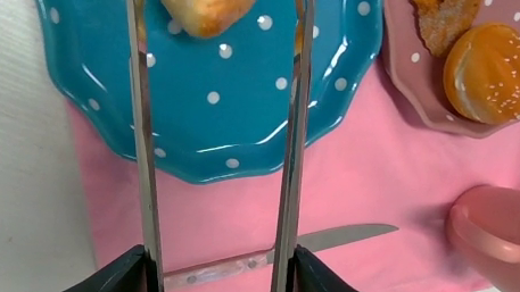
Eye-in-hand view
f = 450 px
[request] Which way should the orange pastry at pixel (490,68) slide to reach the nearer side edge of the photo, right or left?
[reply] right
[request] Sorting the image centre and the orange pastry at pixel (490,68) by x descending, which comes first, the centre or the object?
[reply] the object
